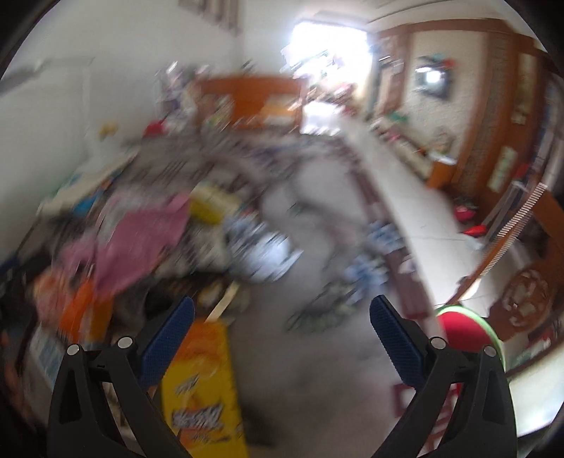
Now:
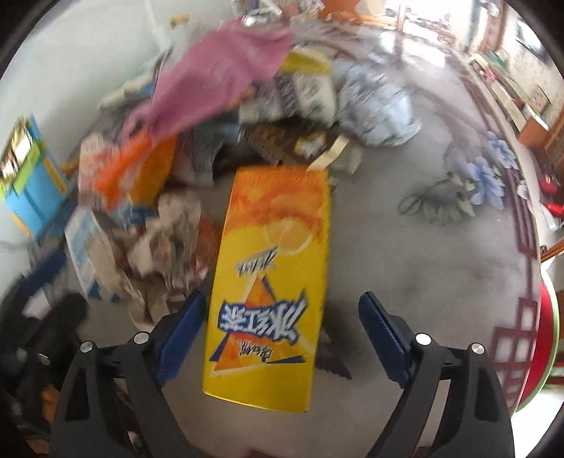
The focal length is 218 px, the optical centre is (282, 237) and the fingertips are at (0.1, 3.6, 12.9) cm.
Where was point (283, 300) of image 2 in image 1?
[209, 405]
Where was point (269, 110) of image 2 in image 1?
[178, 266]
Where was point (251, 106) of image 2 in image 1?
[165, 264]
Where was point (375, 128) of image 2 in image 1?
[256, 272]
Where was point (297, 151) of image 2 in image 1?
[201, 302]
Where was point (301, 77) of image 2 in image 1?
[200, 232]
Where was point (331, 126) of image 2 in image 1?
[225, 273]
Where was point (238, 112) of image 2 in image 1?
[156, 268]
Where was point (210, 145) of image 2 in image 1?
[139, 293]
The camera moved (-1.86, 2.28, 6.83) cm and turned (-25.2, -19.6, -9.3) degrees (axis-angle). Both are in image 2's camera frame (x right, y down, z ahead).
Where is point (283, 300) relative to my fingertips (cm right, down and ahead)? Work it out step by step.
Match in image 1: (209, 405)
Lens distortion: too large to triangulate
Estimated depth ≈ 9.9 cm
Right of the camera = (x - centre x) * depth / focal length = (283 - 282) * 9.9 / 218 = 0.0 cm
Down from the camera = (y - centre y) * depth / focal length = (300 - 237) * 9.9 / 218 = 2.9 cm
Offset = (right, down, depth) - fingertips = (0.0, 2.9, 9.9) - (0.1, 3.6, 12.9) = (-0.1, -0.7, -3.0) cm
If I closed now, would that point be between the fingertips? maybe
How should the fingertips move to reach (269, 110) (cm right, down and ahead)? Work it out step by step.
Match in image 1: (178, 266)
Lens distortion: too large to triangulate
Estimated depth ≈ 14.8 cm
Right of the camera ≈ -1.0 cm
Down from the camera ≈ -9.9 cm
Offset = (right, down, depth) - fingertips = (-1.0, -9.9, 14.8) - (0.1, 3.6, 12.9) = (-1.1, -13.5, 1.9) cm
If I closed now, would that point be between the fingertips? no
